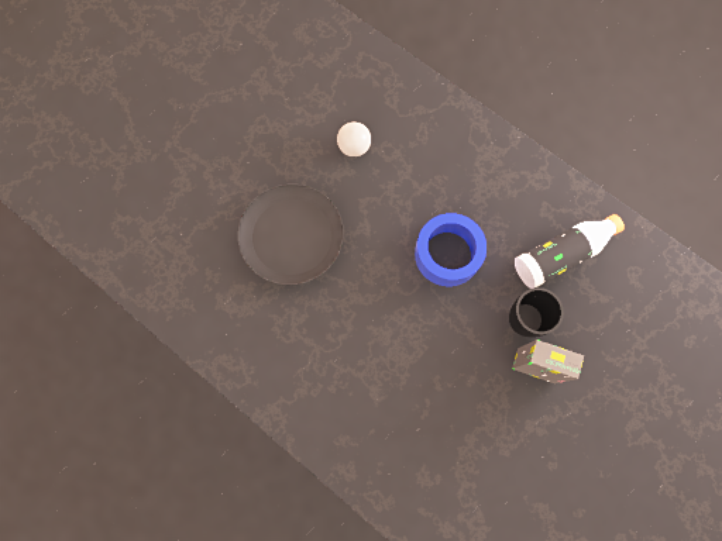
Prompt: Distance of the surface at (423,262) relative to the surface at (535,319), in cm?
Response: 20.1

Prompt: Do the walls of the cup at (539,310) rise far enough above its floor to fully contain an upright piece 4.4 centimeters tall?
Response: yes

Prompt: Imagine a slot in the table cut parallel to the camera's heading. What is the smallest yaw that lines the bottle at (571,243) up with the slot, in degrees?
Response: 62

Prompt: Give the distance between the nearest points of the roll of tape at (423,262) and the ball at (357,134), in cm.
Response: 16.4

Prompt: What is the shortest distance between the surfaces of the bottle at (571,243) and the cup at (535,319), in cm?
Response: 1.4

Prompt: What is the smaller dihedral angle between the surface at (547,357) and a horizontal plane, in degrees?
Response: 0

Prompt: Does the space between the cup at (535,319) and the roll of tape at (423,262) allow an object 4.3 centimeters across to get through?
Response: yes

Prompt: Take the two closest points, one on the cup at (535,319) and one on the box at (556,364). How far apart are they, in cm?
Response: 1.4

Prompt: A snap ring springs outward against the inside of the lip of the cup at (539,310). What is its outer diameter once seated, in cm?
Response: 6.2

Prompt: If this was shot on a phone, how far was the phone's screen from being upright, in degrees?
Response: 76

